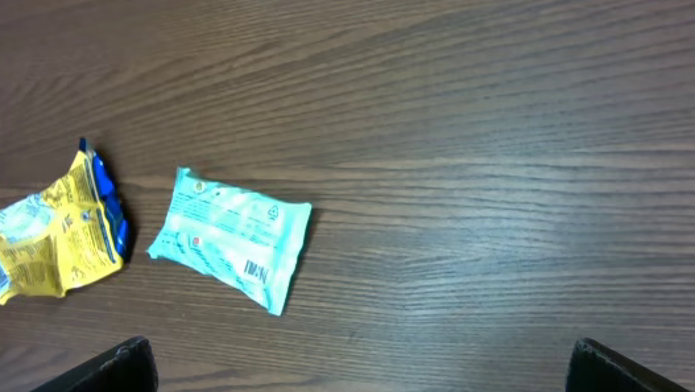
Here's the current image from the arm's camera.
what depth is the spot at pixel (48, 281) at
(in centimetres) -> 40.3
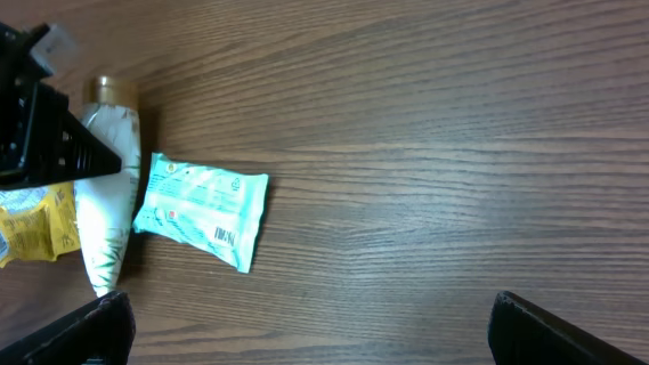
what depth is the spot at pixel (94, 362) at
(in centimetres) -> 8.0
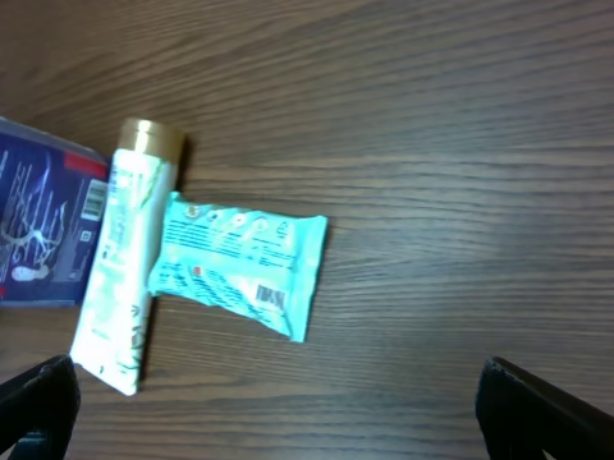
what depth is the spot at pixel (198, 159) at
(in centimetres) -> 33.8
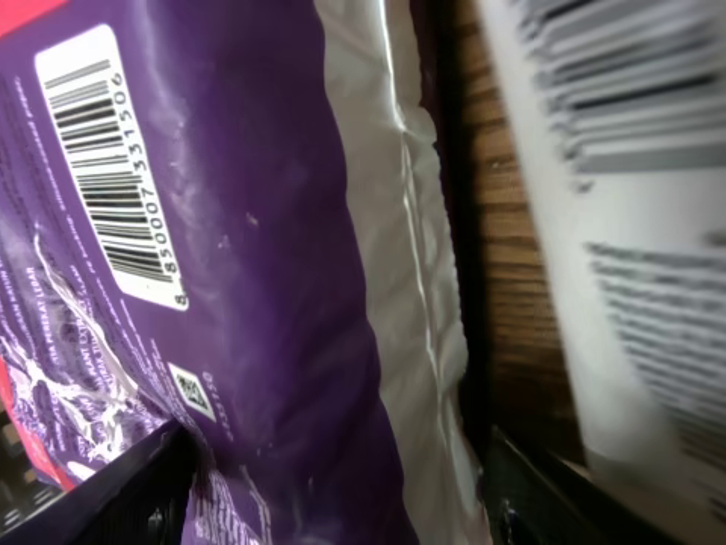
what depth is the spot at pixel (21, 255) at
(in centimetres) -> 9.6
